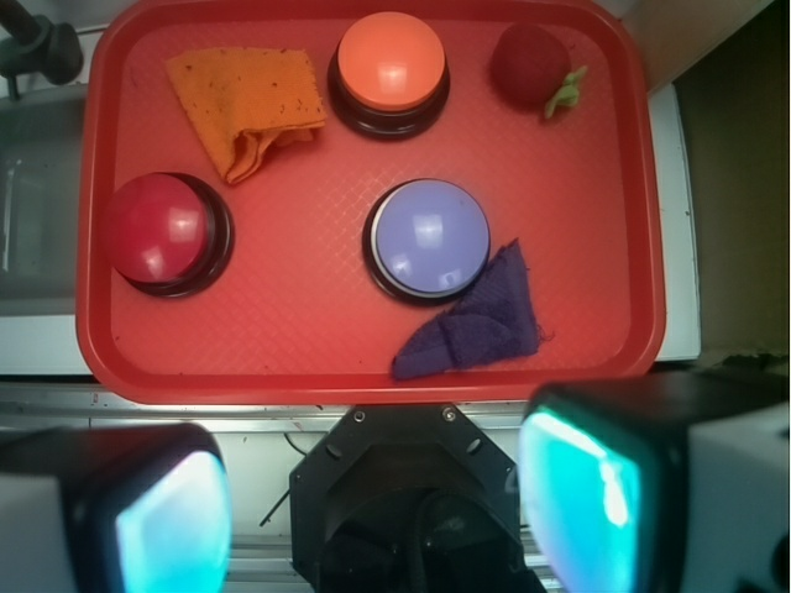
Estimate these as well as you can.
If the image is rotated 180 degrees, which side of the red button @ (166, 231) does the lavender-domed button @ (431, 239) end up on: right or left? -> left
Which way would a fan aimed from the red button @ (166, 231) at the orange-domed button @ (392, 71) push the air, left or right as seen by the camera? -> right
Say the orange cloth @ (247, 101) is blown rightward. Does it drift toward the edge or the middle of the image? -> the middle
